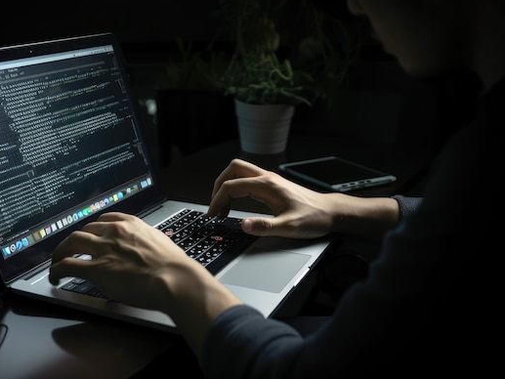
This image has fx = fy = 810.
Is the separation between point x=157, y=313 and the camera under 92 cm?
yes
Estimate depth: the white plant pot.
The depth of the white plant pot is 114.0 cm.
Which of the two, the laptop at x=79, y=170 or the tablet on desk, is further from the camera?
Seen from the camera, of the laptop at x=79, y=170 and the tablet on desk the further one is the tablet on desk.
